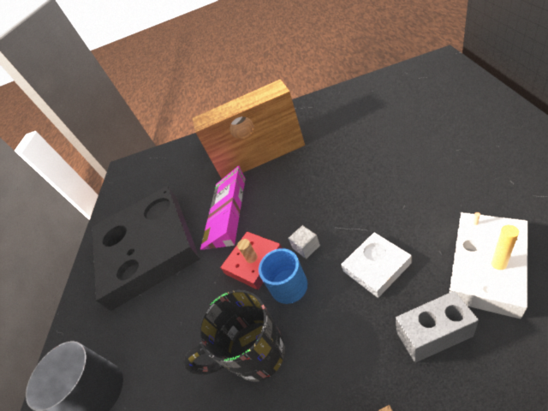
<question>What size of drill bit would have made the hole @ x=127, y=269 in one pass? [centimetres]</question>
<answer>3.6</answer>
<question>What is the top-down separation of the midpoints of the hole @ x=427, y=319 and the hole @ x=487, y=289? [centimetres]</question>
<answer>7.2</answer>
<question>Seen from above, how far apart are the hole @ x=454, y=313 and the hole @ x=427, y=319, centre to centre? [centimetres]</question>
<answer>2.6</answer>
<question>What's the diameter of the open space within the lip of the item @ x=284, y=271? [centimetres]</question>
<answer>4.4</answer>
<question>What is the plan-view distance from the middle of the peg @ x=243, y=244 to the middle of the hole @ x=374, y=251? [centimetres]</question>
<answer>16.3</answer>
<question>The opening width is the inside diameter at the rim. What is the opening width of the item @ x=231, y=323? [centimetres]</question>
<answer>6.8</answer>
